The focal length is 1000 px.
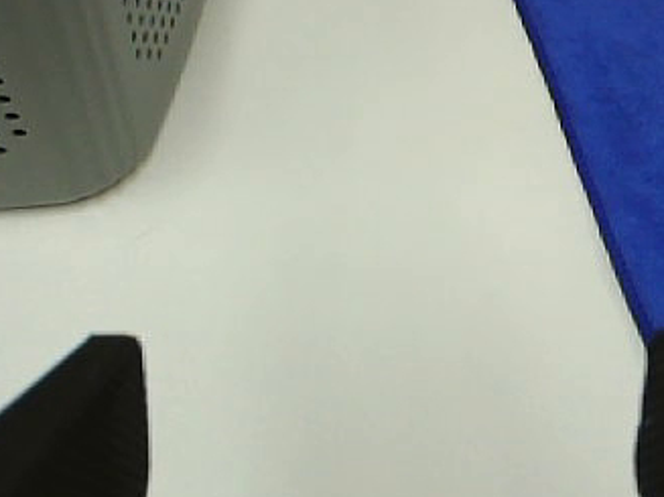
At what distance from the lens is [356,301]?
1.401ft

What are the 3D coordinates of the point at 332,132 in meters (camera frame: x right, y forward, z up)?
(0.000, 0.480, 0.056)

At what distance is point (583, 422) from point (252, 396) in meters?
0.129

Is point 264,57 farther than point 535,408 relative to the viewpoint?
Yes

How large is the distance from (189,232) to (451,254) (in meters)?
0.116

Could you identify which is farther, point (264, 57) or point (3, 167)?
point (264, 57)

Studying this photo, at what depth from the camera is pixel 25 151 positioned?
1.390ft

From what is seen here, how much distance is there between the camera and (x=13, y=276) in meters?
0.442

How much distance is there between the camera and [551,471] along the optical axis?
38.1 cm

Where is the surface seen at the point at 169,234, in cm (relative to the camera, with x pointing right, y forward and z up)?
(-7.2, 45.1, 0.7)

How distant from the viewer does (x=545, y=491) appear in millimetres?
378

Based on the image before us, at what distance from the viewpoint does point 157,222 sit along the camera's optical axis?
0.455 meters

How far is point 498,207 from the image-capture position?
45.1 cm

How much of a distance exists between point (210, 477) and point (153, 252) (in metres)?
0.107

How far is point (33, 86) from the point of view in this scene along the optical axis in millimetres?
395

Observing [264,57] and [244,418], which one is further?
[264,57]

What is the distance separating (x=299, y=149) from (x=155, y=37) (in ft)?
0.275

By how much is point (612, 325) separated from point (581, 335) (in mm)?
14

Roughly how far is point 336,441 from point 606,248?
14.7 centimetres

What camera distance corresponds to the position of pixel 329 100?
0.492 meters

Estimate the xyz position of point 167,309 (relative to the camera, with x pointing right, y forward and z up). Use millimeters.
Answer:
(-68, 429, -25)
